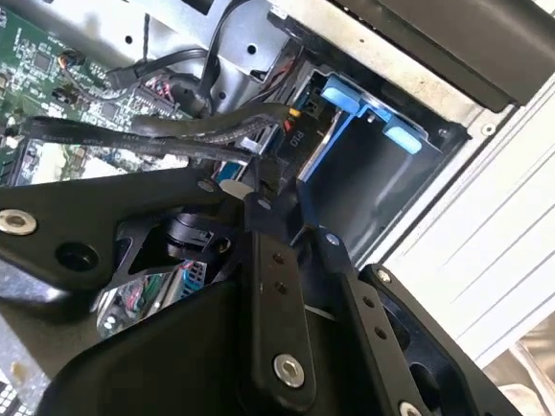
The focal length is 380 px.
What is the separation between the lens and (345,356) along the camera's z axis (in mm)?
81

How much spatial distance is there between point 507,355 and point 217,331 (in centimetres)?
75.0

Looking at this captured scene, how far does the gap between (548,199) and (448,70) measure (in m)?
0.278

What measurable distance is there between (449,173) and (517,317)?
1.102 ft

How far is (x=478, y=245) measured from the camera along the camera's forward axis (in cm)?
36.9

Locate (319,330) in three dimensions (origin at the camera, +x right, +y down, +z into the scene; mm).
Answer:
(9, 27, 85)

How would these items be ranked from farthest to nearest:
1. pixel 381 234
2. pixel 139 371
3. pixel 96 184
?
pixel 381 234 > pixel 96 184 > pixel 139 371

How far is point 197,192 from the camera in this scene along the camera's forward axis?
0.344ft

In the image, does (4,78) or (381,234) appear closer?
(381,234)

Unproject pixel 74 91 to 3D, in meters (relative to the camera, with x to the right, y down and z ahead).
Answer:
(-0.159, -0.091, 0.289)

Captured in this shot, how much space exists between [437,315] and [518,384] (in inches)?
13.34

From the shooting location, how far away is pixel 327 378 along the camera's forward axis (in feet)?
0.243

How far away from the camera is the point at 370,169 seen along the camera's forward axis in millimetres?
235

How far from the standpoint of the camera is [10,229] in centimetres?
6.5

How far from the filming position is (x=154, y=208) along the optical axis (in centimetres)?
9.0

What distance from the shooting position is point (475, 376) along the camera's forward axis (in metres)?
0.089

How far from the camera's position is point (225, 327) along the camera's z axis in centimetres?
7.5

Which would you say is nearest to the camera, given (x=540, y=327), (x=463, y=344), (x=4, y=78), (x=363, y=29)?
(x=363, y=29)

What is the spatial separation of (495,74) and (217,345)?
135 millimetres

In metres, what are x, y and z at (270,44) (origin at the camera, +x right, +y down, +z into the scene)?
(-0.004, -0.087, 0.201)

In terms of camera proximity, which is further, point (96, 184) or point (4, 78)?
point (4, 78)

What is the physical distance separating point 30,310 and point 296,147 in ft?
0.393

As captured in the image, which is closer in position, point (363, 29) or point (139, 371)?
point (139, 371)
